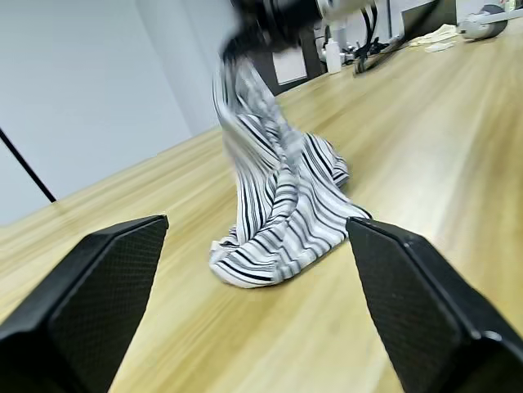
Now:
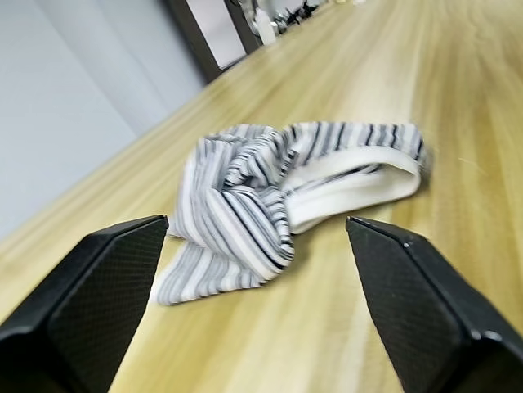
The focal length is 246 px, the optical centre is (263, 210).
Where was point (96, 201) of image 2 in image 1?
[158, 182]
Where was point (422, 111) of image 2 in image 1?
[476, 165]
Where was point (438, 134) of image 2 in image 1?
[486, 187]
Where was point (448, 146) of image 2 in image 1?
[493, 199]
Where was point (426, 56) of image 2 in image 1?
[489, 115]
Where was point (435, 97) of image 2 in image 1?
[489, 155]
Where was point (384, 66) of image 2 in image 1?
[445, 117]
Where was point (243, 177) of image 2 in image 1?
moved
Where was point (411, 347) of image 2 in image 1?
on the gripper
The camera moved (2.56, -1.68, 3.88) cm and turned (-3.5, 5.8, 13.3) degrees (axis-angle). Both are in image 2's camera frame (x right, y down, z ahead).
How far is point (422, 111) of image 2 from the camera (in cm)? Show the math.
In image 1: (476, 165)
Lens distortion: small
Without the rotation = (476, 165) rotated by (3.5, -5.8, -13.3) degrees = (423, 111)
Shift in x = 423 − 422 = 1 px, too small to triangulate
Depth ≈ 24.2 cm
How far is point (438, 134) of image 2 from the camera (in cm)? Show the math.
In image 1: (486, 187)
Lens distortion: small
Without the rotation = (486, 187) rotated by (3.5, -5.8, -13.3) degrees = (435, 129)
Shift in y = 129 − 134 = -5 px, too small to triangulate
Depth ≈ 20.6 cm
